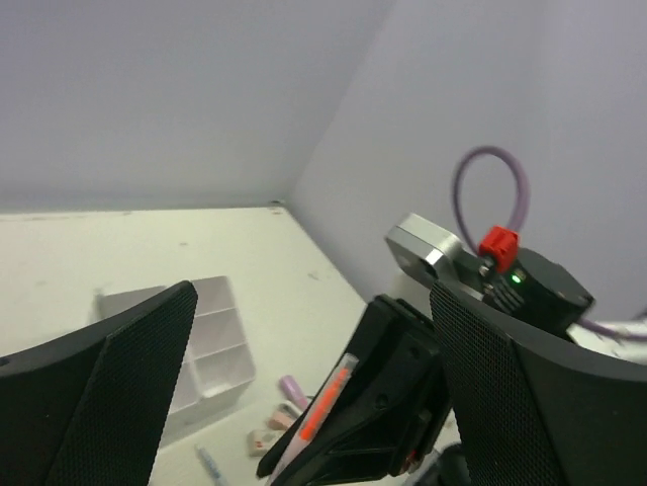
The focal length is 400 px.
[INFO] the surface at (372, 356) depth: 239 mm.
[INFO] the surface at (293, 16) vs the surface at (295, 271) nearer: The surface at (293, 16).
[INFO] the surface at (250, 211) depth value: 1025 mm.
